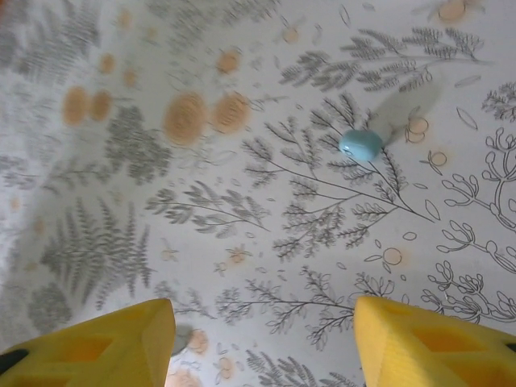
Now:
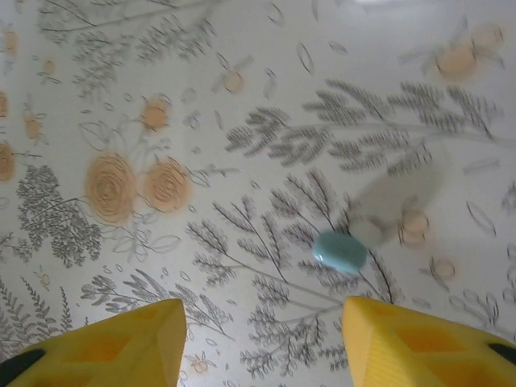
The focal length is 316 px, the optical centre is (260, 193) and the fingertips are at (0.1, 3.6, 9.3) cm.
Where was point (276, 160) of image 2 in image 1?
[317, 88]
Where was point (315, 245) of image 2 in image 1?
[341, 144]
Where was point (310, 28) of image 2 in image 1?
out of view
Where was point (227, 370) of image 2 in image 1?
[260, 258]
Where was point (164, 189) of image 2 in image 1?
[228, 115]
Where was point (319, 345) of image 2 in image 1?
[339, 228]
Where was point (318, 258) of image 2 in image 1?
[343, 153]
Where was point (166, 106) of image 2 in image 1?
[237, 55]
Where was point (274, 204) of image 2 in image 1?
[312, 120]
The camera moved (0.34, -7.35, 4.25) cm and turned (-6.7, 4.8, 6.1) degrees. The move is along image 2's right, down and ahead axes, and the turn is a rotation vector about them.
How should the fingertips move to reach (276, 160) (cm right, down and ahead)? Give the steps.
Match in image 1: (317, 88)
Lens distortion: small
With the camera's turn undone = (317, 88) rotated by (6.7, -4.8, -6.1) degrees = (278, 42)
Disparity in y = 42 - 160 = -118 px
Pixels from centre = 42 - 193 = -151 px
Depth = (focal length · move down - pixels from centre · move ahead) / disparity = (316 · (-7.35) - (-151) · 4.25) / (-118) = (-2322.6 - (-641.75)) / (-118) = -1680.85 / (-118) = 14.2 cm
Right of the camera = (x - centre x) · depth / focal length = (276 - 260) · 14.2 / 316 = 0.7 cm
Down from the camera = (y - centre y) · depth / focal length = (160 - 193) · 14.2 / 316 = -1.5 cm
From the fingertips = (right, down, depth) - fingertips = (0.7, -1.5, 14.2) - (0.1, 3.6, 9.3) = (0.6, -5.1, 4.9) cm
Would closing now pinch that exact spot? no
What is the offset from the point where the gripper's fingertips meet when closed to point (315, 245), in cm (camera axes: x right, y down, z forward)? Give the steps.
Match in image 1: (341, 144)
Lens distortion: small
With the camera's turn undone = (341, 144) rotated by (6.7, -4.8, -6.1) degrees = (307, 99)
Disparity in y = 99 - 245 = -146 px
Pixels from centre = 99 - 193 = -94 px
Depth = (focal length · move down - pixels from centre · move ahead) / disparity = (316 · (-7.35) - (-94) · 4.25) / (-146) = (-2322.6 - (-399.5)) / (-146) = -1923.1 / (-146) = 13.2 cm
Right of the camera = (x - centre x) · depth / focal length = (315 - 260) · 13.2 / 316 = 2.3 cm
Down from the camera = (y - centre y) · depth / focal length = (245 - 193) · 13.2 / 316 = 2.2 cm
From the fingertips = (right, down, depth) - fingertips = (2.3, 2.2, 13.2) - (0.1, 3.6, 9.3) = (2.2, -1.4, 3.9) cm
Would closing now pinch that exact spot? no
